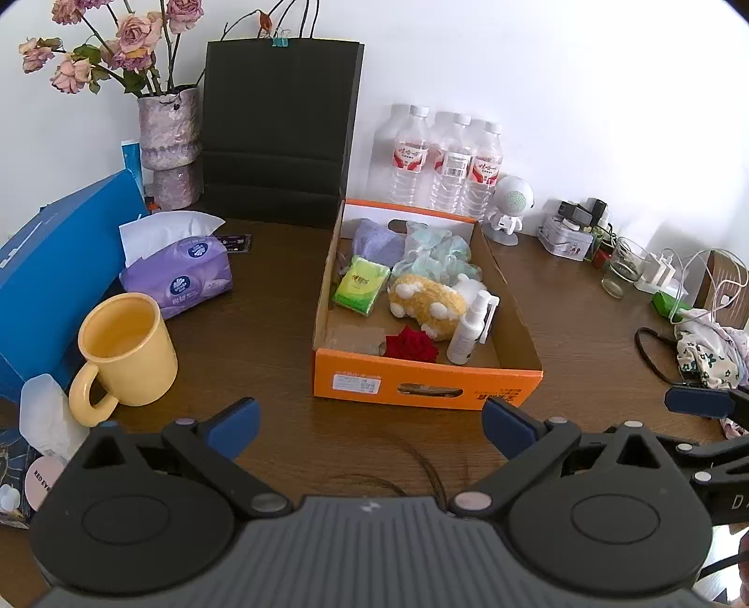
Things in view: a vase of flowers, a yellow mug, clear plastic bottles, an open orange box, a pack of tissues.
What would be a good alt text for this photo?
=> A robot gripper faces a dark wooden table holding an open orange box of small items, a yellow mug, flowers and water bottles.
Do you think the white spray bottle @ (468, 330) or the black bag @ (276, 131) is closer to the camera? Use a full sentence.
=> Of the white spray bottle @ (468, 330) and the black bag @ (276, 131), the shallower in depth is the white spray bottle.
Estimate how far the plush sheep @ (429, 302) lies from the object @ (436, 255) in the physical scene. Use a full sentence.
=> The Euclidean distance from the object @ (436, 255) to the plush sheep @ (429, 302) measures 119 millimetres.
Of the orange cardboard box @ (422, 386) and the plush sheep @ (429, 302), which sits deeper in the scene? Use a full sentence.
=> Ranking the orange cardboard box @ (422, 386) and the plush sheep @ (429, 302) by depth, the farther comes out as the plush sheep.
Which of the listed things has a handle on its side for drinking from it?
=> Mug
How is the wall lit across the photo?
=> The wall is brightly lit, and its upper right part looks almost pure white.
